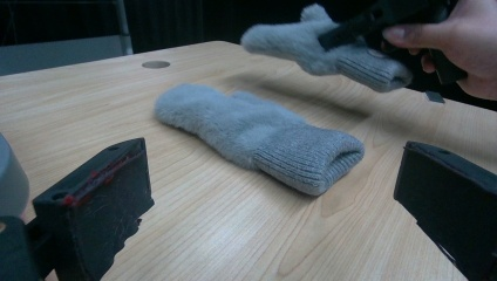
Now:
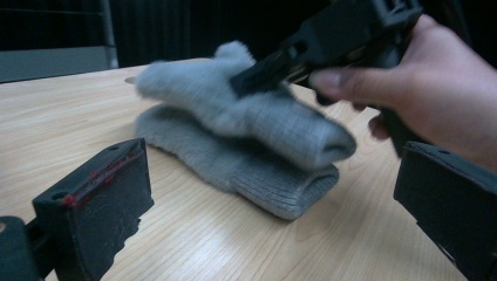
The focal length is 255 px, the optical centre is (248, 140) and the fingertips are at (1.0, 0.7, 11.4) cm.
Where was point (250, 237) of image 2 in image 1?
[274, 213]
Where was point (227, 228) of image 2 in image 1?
[250, 206]
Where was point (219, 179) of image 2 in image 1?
[241, 157]
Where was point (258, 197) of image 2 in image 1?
[282, 173]
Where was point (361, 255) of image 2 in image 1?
[389, 230]
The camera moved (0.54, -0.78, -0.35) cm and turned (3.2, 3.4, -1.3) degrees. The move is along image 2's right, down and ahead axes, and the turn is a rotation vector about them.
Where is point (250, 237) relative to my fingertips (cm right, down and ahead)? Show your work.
Same point in image 1: (274, 213)
Lens distortion: small
Without the rotation = (274, 213) rotated by (-3.2, -3.4, 1.3) degrees = (257, 229)
Disparity in y = 229 - 237 = -8 px, too small to triangulate
Estimated depth ≈ 18.6 cm
Right of the camera = (x - centre x) · depth / focal length = (250 - 248) · 18.6 / 255 = 0.1 cm
Down from the camera = (y - centre y) · depth / focal length = (237 - 140) · 18.6 / 255 = 7.1 cm
From the fingertips = (right, down, depth) - fingertips = (0.1, 7.1, 18.6) - (1.0, 0.7, 11.4) = (-0.9, 6.4, 7.2) cm
If I closed now, would that point be between the fingertips? no
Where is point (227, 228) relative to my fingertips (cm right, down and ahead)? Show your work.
Same point in image 1: (250, 206)
Lens distortion: small
Without the rotation = (250, 206) rotated by (-3.2, -3.4, 1.3) degrees = (233, 221)
Disparity in y = 221 - 228 = -7 px, too small to triangulate
Estimated depth ≈ 19.0 cm
Right of the camera = (x - centre x) · depth / focal length = (227 - 248) · 19.0 / 255 = -1.6 cm
Down from the camera = (y - centre y) · depth / focal length = (228 - 140) · 19.0 / 255 = 6.6 cm
From the fingertips = (right, down, depth) - fingertips = (-1.6, 6.6, 19.0) - (1.0, 0.7, 11.4) = (-2.6, 5.9, 7.6) cm
If I closed now, would that point be between the fingertips? no
